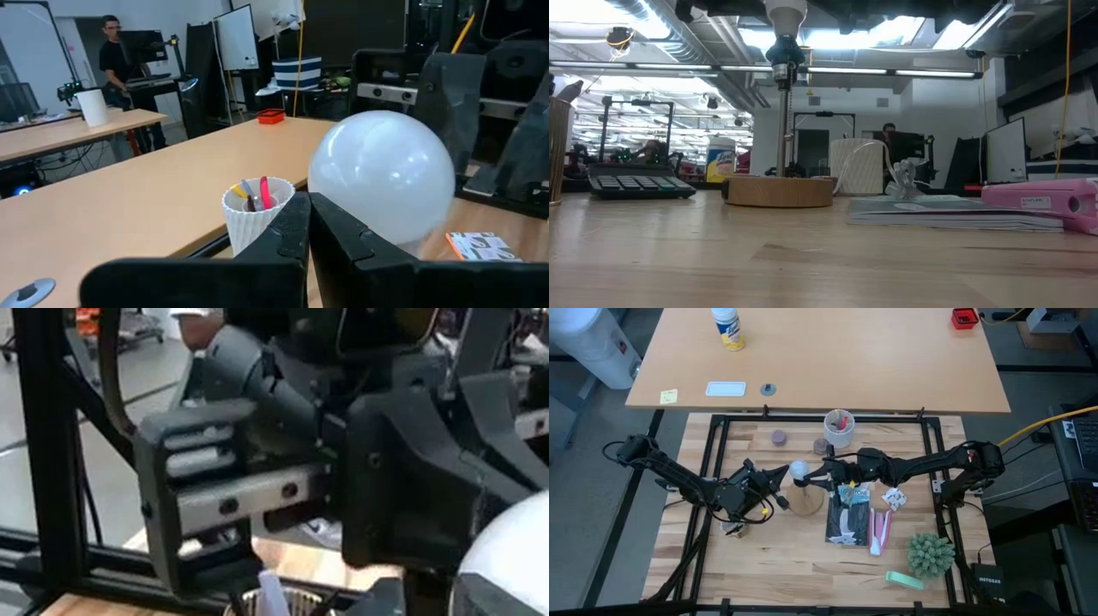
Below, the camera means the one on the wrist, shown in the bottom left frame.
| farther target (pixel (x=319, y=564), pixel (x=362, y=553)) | Pixel (x=319, y=564). |
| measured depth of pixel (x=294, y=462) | 7.4 inches. |
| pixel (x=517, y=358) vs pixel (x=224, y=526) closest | Pixel (x=224, y=526). |
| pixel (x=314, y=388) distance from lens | 7.9 inches. |
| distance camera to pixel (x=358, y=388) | 7.8 inches. |
